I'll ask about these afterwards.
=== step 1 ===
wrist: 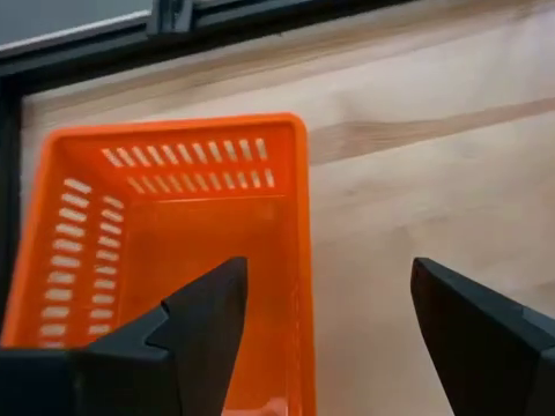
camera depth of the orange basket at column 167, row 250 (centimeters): 20.3
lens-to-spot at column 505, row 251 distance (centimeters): 17.9
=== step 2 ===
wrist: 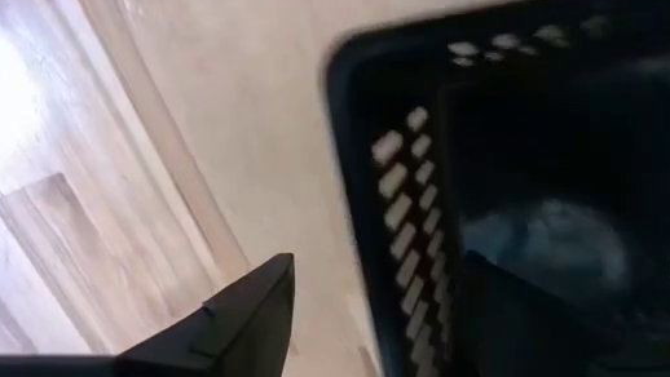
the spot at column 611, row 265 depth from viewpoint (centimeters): 13.4
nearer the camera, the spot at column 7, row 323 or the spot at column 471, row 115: spot at column 471, row 115
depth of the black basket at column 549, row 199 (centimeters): 13.1
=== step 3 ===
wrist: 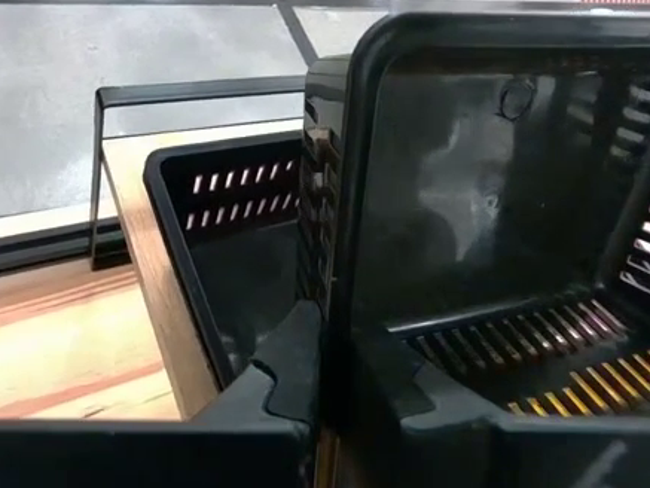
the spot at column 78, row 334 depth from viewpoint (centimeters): 31.6
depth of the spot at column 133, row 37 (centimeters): 159.7
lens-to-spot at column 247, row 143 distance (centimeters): 19.6
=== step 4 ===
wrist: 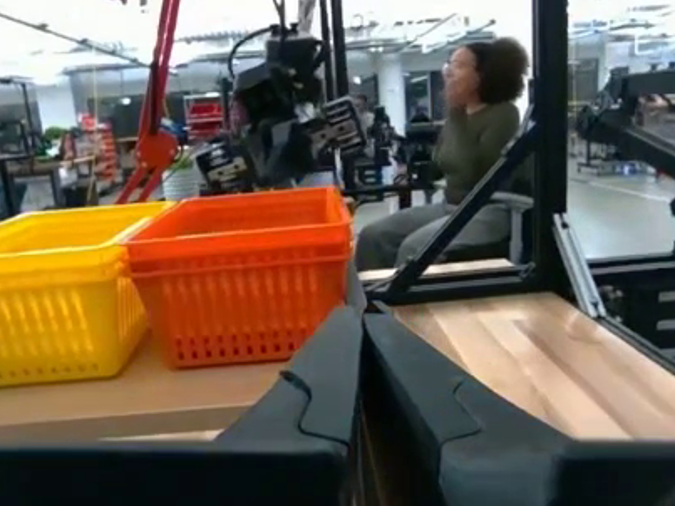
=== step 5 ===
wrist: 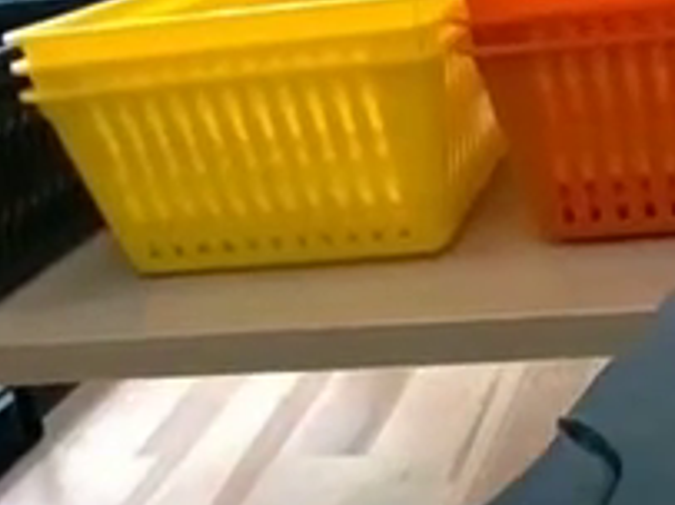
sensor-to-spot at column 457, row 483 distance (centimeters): 46.6
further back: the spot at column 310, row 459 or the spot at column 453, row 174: spot at column 310, row 459
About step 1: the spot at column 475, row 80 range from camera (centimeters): 20.9
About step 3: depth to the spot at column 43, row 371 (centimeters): 29.9
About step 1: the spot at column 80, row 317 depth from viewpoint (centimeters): 17.2
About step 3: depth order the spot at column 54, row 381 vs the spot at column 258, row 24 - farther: spot at column 258, row 24
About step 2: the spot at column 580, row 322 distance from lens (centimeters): 6.7
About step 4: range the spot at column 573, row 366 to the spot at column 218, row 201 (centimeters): 40.9
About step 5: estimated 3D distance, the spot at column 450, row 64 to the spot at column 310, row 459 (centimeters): 27.0
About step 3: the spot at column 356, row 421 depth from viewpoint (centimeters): 7.8
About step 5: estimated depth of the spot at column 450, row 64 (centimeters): 28.4
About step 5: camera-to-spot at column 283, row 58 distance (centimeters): 27.7
